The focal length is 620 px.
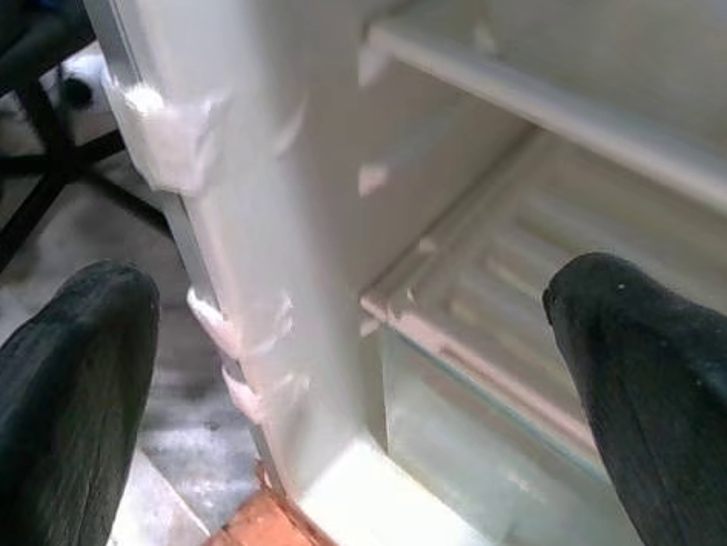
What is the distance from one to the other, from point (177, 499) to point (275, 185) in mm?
619

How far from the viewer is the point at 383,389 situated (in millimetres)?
455

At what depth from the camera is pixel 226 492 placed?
75.3cm

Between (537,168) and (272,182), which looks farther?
(537,168)

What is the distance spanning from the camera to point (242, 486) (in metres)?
0.757

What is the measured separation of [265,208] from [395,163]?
0.266 ft

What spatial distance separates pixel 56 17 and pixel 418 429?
0.502 metres

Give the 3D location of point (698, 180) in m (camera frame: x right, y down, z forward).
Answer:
(0.097, -0.027, 0.187)

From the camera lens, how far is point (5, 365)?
65mm

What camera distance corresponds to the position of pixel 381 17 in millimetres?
232

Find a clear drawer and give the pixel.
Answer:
(475, 457)

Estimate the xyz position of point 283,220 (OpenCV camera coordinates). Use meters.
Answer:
(-0.035, -0.023, 0.267)

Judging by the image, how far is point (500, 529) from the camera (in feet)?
1.536

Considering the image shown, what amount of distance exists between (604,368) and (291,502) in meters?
0.468

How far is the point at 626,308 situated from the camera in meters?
0.083

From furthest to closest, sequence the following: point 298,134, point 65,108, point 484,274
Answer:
point 65,108
point 484,274
point 298,134

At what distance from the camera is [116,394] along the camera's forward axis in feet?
0.265
